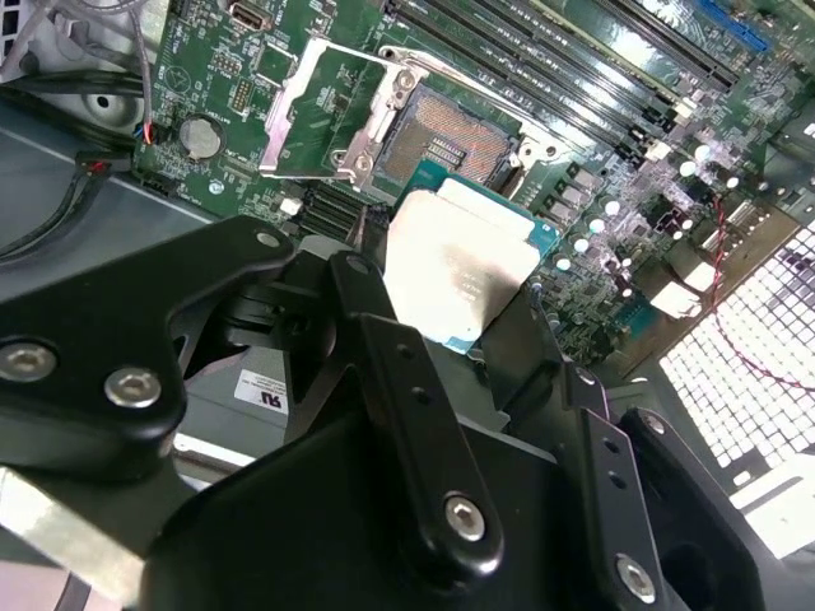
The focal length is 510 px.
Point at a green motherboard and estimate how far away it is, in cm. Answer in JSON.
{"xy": [613, 115], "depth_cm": 24.6}
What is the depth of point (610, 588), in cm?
6.4
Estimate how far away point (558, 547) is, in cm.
7.6
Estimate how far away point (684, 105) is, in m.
0.222
